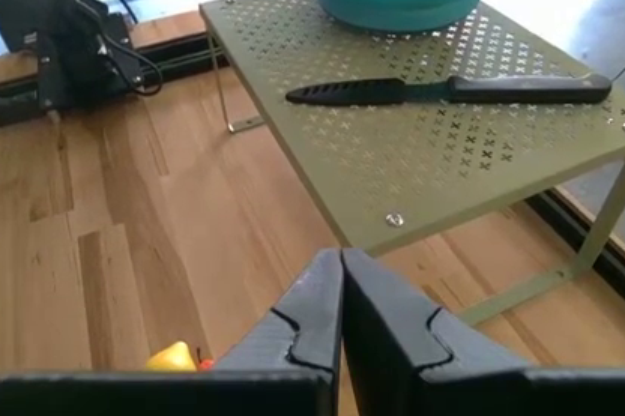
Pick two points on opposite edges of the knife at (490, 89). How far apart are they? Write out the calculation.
True size ~ 21.4 cm
Endpoints: (289, 92), (610, 88)
Size in the image = sqrt((610 - 289)**2 + (92 - 88)**2) = 321 px
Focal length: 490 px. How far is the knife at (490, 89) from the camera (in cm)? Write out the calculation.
Distance = focal length * true size / size in the image = 490 * 21.4 / 321 = 32.7 cm
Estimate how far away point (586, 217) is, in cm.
42.2
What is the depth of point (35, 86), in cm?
62.5
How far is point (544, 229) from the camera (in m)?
0.442
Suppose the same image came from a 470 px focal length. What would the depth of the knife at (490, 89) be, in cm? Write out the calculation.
Distance = focal length * true size / size in the image = 470 * 21.4 / 321 = 31.3 cm
